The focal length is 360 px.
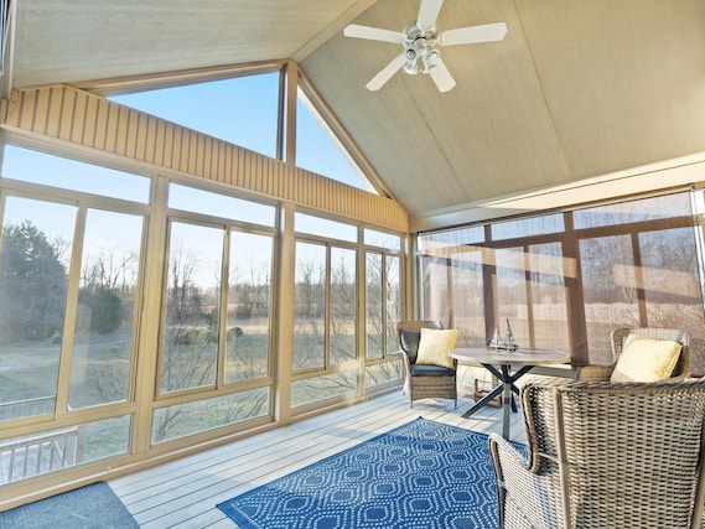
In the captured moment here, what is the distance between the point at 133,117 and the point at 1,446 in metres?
2.80

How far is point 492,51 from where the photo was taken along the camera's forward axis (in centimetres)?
376

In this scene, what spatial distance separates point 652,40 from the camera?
3224 mm

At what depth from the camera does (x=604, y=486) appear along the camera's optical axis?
4.31 feet

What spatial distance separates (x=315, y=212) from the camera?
194 inches

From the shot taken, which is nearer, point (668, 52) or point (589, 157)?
point (668, 52)

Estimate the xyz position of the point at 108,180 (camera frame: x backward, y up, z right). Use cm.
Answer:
(-320, 75, -217)

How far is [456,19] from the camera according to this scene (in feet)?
12.1

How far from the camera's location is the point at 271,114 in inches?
180

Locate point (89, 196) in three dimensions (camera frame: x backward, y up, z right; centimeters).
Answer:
(-308, 58, -224)

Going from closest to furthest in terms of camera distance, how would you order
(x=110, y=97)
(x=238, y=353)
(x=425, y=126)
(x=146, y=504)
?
1. (x=146, y=504)
2. (x=110, y=97)
3. (x=238, y=353)
4. (x=425, y=126)

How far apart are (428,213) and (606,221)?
99.5 inches

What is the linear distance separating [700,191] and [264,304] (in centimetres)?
496

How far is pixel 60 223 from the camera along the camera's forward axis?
2931mm

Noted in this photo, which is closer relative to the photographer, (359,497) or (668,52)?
(359,497)

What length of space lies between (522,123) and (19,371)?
537cm

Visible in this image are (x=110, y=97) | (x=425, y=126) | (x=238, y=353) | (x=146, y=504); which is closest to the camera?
(x=146, y=504)

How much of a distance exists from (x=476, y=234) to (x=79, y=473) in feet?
17.6

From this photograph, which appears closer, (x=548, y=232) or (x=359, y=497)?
(x=359, y=497)

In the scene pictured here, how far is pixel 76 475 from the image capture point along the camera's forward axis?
282cm

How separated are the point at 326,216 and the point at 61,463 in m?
3.72

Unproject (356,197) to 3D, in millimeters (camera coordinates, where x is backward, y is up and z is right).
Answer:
(-5437, 1022, 61)

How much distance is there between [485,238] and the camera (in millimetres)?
5478
